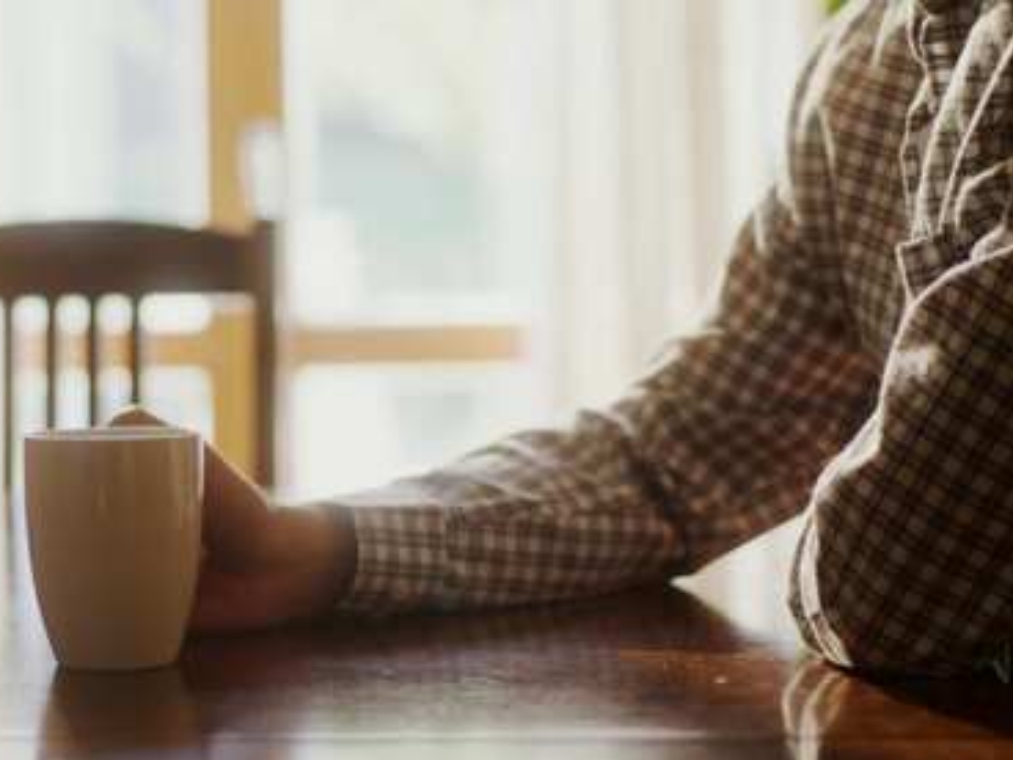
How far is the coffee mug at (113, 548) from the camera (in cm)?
67.9
